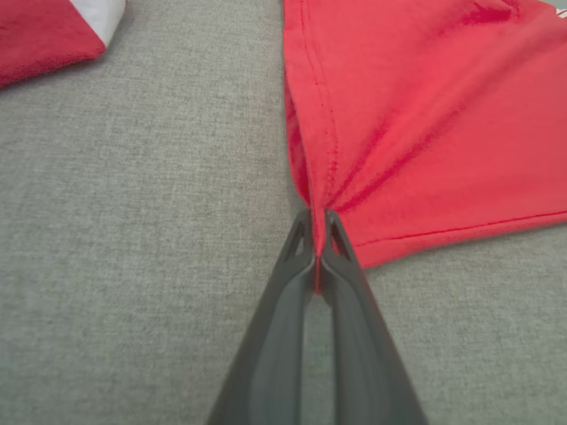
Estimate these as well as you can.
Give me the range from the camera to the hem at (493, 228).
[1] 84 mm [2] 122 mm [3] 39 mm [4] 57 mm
[2] 122 mm
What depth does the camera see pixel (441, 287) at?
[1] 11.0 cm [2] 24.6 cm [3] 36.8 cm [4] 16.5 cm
[1] 11.0 cm
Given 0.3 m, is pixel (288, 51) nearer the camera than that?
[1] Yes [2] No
[1] Yes
